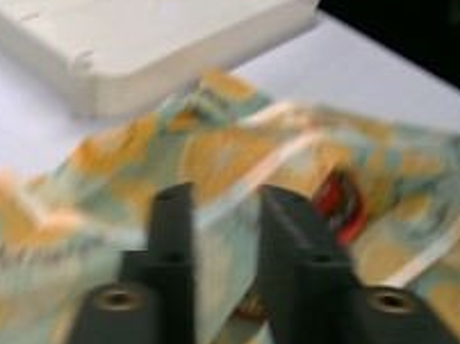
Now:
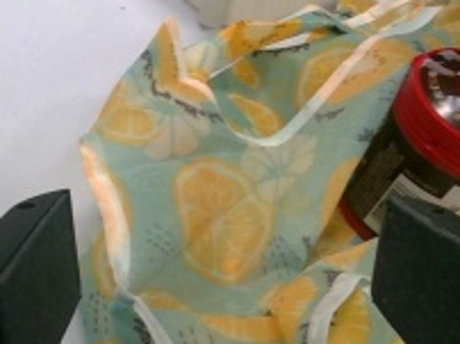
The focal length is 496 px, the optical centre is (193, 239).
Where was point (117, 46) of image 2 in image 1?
out of view
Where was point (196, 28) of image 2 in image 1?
[67, 119]
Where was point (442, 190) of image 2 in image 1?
hidden
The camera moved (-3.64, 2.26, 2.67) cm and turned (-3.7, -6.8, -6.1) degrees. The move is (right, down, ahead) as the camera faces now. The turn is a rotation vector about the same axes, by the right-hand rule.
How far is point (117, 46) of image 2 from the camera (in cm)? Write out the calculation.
Match in image 1: out of view, so can't triangulate
Estimated depth ≈ 29.0 cm
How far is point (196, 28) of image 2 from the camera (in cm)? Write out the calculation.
Match in image 1: (67, 119)
Lens distortion: small
With the camera's turn undone = (67, 119) rotated by (3.7, 6.8, 6.1) degrees = (141, 78)
Parallax in x = 141 − 196 = -55 px
Pixels from centre = 141 − 193 = -52 px
Depth = (focal length × move right − pixels from centre × move ahead) / parallax = (496 × (-3.64) − (-52) × 2.67) / (-55) = (-1805.44 − (-138.84)) / (-55) = -1666.6 / (-55) = 30.3 cm
